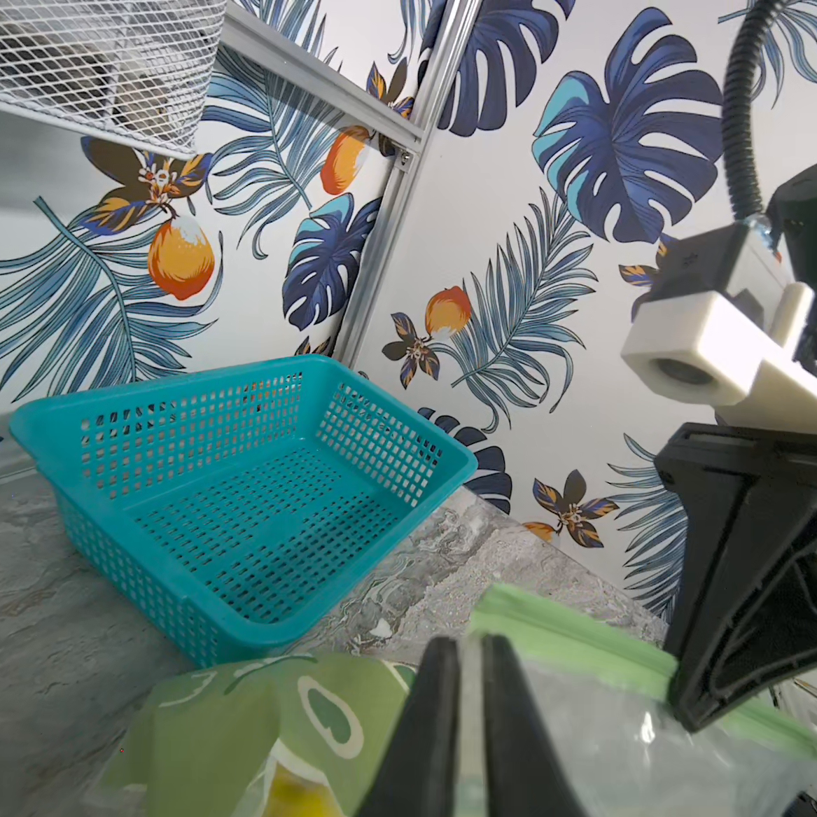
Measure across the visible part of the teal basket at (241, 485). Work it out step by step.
Actual span: about 32.9 cm
Edges: (105, 576), (330, 360)
Span in pixels = sqrt((330 - 105)^2 + (576 - 360)^2) = 312 px
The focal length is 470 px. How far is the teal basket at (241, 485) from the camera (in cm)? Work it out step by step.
Depth = focal length * actual span / span in pixels = 470 * 32.9 / 312 = 49.6 cm
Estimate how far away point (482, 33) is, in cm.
66.4
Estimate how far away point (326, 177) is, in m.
0.62
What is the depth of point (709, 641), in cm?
16.2
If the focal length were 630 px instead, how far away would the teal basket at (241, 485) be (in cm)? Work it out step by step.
Depth = focal length * actual span / span in pixels = 630 * 32.9 / 312 = 66.4 cm
